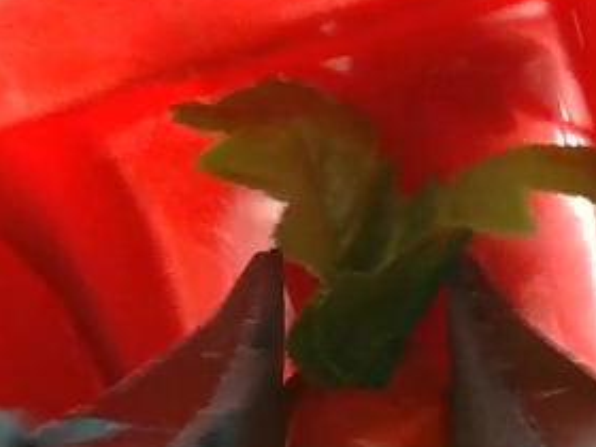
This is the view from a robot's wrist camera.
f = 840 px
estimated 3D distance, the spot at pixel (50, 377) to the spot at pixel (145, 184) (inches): 1.6
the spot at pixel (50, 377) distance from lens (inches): 6.4
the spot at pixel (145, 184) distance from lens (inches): 6.7
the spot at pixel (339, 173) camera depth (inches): 5.2
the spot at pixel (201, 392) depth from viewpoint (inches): 3.5
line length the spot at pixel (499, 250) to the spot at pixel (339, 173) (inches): 1.9
